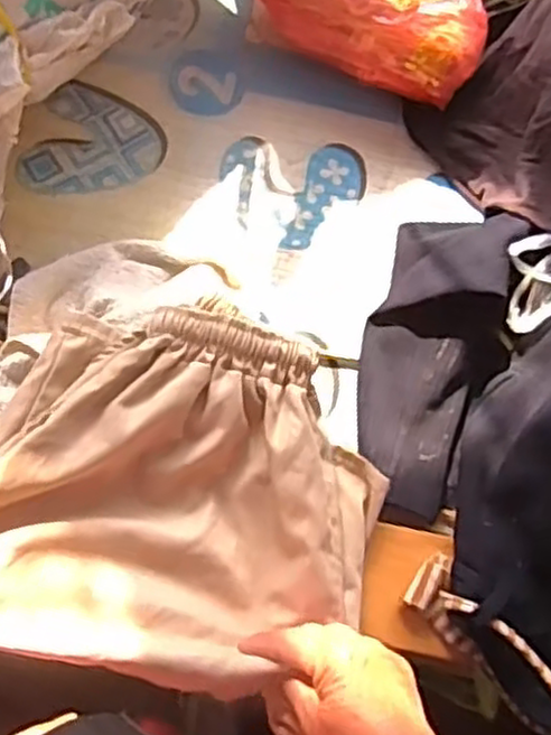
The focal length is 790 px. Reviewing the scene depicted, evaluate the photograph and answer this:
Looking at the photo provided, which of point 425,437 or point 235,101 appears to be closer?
point 425,437

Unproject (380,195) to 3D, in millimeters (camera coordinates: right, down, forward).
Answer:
(103, -174, 799)

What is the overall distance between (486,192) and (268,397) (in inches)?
13.45

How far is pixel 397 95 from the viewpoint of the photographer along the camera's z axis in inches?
32.36

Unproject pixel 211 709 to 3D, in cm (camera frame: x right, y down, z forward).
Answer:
(-10.0, 50.8, 121.3)

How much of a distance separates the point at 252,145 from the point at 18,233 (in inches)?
9.87

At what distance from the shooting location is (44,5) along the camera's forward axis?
648 mm

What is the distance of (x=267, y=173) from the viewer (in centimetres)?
78.8

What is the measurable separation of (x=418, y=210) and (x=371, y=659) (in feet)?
1.482

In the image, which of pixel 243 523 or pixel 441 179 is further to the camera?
pixel 441 179

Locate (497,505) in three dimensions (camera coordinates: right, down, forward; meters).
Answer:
(0.177, 0.110, 0.668)

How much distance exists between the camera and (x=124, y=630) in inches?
21.74

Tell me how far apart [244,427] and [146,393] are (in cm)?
8.6

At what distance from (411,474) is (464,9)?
17.83 inches

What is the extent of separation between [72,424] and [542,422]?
1.238 ft

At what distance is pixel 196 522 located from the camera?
23.49 inches

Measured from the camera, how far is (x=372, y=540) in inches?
25.34

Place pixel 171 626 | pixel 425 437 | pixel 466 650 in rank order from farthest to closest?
pixel 425 437 > pixel 466 650 > pixel 171 626

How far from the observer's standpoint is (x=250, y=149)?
0.792 m

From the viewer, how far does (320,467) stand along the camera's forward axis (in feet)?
2.091

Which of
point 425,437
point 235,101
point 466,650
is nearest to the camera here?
point 466,650

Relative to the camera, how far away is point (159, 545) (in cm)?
57.4

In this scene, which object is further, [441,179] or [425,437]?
[441,179]
